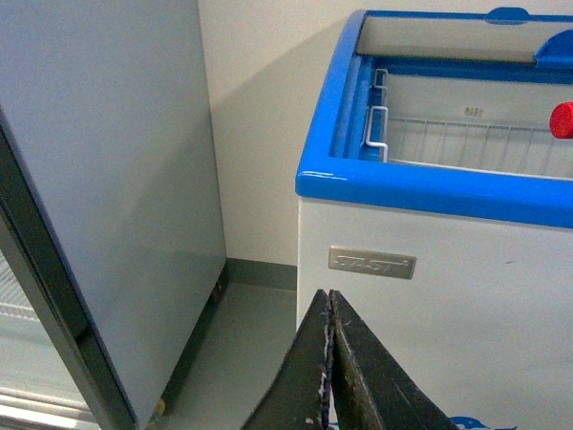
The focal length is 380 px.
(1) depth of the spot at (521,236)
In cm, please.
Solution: 27.4
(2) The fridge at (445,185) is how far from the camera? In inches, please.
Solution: 10.6
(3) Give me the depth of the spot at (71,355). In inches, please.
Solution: 21.6
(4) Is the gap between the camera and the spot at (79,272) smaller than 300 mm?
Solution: No
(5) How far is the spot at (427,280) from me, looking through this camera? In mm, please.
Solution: 313
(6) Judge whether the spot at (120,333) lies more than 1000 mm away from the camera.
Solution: No
